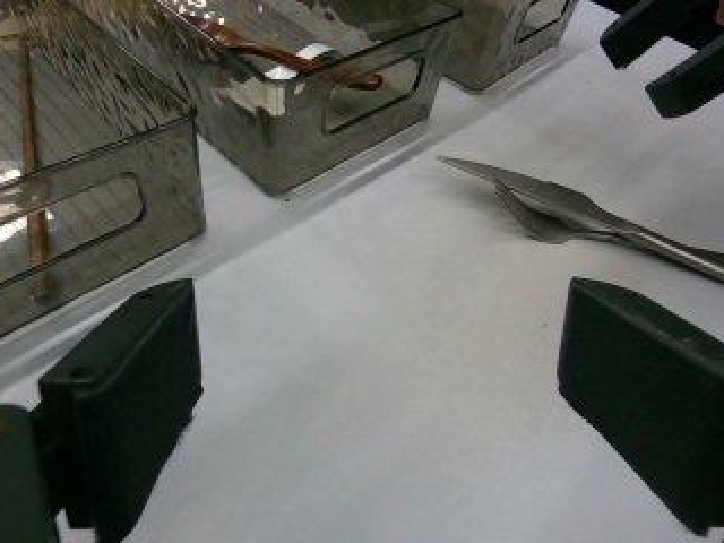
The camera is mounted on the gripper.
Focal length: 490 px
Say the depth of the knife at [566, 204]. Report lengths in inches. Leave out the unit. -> 11.9
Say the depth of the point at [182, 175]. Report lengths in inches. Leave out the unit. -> 8.9
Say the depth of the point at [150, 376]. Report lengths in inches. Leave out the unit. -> 3.0
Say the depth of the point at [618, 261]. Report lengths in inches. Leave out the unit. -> 11.8
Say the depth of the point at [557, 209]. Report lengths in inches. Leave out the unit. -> 11.9
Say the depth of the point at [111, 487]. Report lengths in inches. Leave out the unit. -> 2.6
